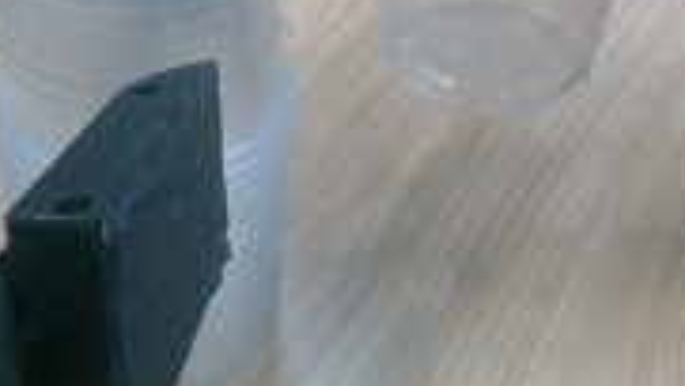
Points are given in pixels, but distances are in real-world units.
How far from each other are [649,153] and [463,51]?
200mm

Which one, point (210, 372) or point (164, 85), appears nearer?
point (164, 85)

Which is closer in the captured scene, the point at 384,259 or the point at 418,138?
the point at 384,259

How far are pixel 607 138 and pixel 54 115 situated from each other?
242 millimetres

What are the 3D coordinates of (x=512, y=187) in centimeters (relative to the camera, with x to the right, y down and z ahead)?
(6.6, -0.3, 31.5)

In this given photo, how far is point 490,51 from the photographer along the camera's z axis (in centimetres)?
16.4

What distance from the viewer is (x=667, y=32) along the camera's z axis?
0.41 metres

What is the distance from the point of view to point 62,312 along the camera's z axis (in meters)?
0.07

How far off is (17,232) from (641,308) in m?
0.24

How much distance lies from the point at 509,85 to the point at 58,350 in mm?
118

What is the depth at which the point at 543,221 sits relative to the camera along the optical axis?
303 millimetres

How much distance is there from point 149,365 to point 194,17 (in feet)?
0.31

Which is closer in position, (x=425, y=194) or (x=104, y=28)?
(x=104, y=28)

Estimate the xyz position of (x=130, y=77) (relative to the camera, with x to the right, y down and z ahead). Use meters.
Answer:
(-0.042, -0.023, 0.164)

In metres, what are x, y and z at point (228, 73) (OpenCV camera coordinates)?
(-0.024, -0.026, 0.174)

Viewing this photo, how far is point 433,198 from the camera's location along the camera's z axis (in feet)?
1.01

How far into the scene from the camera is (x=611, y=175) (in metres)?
0.32

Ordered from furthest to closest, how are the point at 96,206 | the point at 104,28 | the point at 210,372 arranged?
the point at 210,372 > the point at 104,28 > the point at 96,206

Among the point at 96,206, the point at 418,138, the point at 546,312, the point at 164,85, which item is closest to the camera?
the point at 96,206

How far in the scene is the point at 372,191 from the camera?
30.7 cm

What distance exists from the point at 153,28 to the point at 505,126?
8.25 inches

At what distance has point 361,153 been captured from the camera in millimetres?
322

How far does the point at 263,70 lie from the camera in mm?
184
